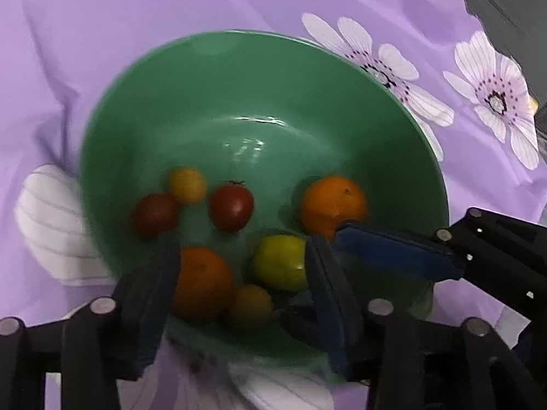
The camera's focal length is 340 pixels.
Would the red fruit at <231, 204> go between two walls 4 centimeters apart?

yes

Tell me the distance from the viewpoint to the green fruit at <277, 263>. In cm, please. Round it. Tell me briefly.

Looks like 18 centimeters.

